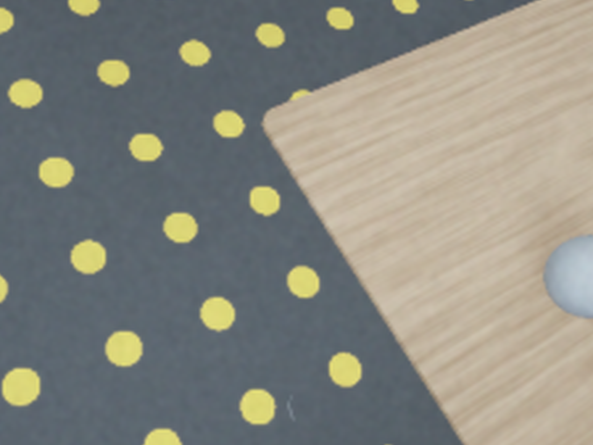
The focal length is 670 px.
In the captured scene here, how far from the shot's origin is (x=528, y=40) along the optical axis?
1.198 feet

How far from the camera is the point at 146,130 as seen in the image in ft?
0.930

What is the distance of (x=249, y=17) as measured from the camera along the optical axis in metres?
0.324

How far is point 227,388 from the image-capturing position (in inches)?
9.80

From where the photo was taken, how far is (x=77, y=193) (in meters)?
0.263

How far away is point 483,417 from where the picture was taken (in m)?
0.272

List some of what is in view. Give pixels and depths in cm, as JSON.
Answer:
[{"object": "ball", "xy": [591, 277], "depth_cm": 27.7}]

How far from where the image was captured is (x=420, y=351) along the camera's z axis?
0.276m
